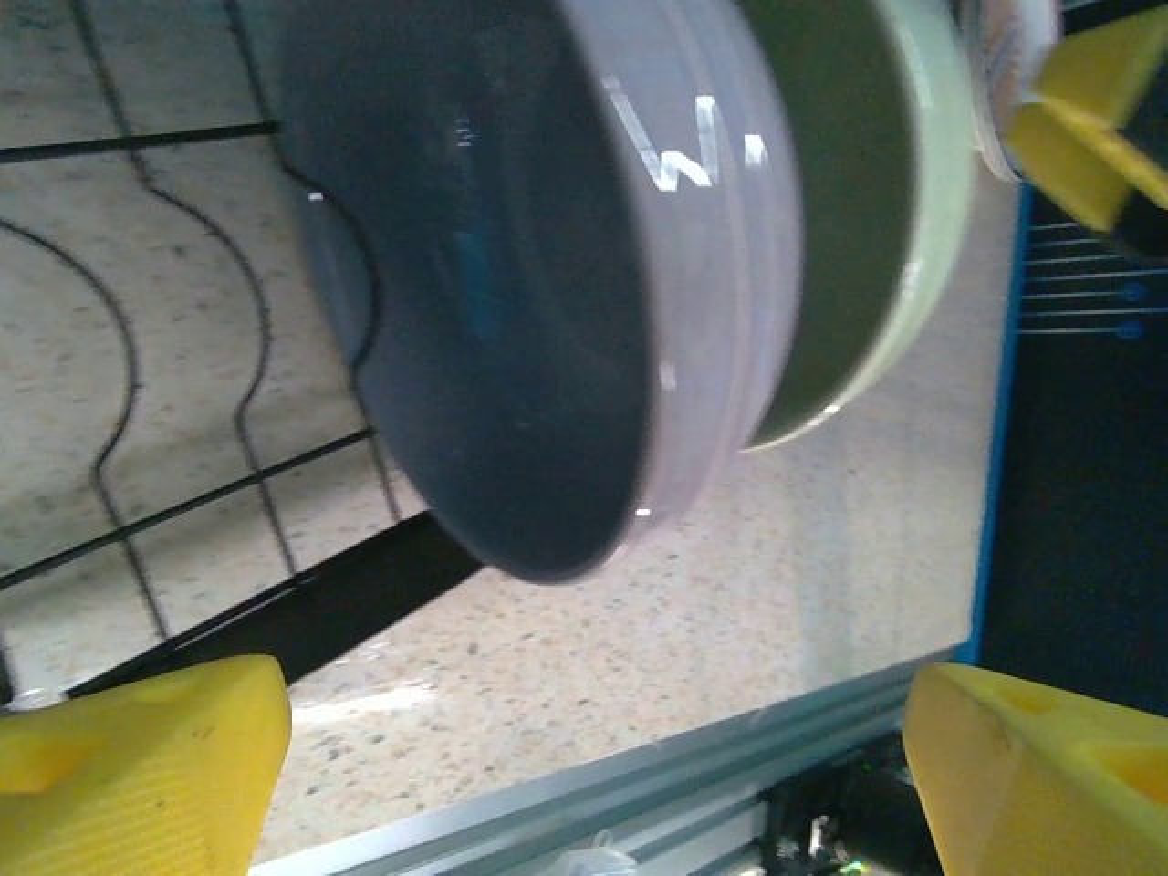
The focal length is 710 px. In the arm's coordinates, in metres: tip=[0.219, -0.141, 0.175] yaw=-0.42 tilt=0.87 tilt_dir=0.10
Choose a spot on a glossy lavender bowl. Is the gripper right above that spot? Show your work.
Glossy lavender bowl: at (654, 323)
Spot straight below the gripper: (200, 518)
Error right in the picture ≈ 0.016 m
Error up in the picture ≈ 0.050 m
Picture right, in the arm's axes = (cos(yaw), sin(yaw)) = (cos(-0.42), sin(-0.42)) = (0.913, -0.408)
Picture up, in the arm's axes = (-sin(yaw), cos(yaw)) = (0.408, 0.913)
Move = error right · picture right + error up · picture up = 0.016 · (0.913, -0.408) + 0.050 · (0.408, 0.913) = (0.035, 0.039) m
Goal = tip + move = (0.219, -0.141) + (0.035, 0.039) = (0.254, -0.102) m
Length of the move = √(0.035² + 0.039²) = 0.052 m
Lined up (within 0.02 m)? 0.052 ≥ 0.02, so no
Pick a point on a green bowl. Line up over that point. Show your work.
Green bowl: at (869, 72)
Spot straight below the gripper: (200, 518)
Error right in the picture ≈ 0.087 m
Error up in the picture ≈ 0.105 m
Picture right, in the arm's axes = (cos(yaw), sin(yaw)) = (cos(-0.42), sin(-0.42)) = (0.913, -0.408)
Picture up, in the arm's axes = (-sin(yaw), cos(yaw)) = (0.408, 0.913)
Move = error right · picture right + error up · picture up = 0.087 · (0.913, -0.408) + 0.105 · (0.408, 0.913) = (0.122, 0.060) m
Goal = tip + move = (0.219, -0.141) + (0.122, 0.060) = (0.341, -0.081) m
Length of the move = √(0.122² + 0.060²) = 0.136 m
Lined up before moving (within 0.02 m)? 0.136 ≥ 0.02, so no
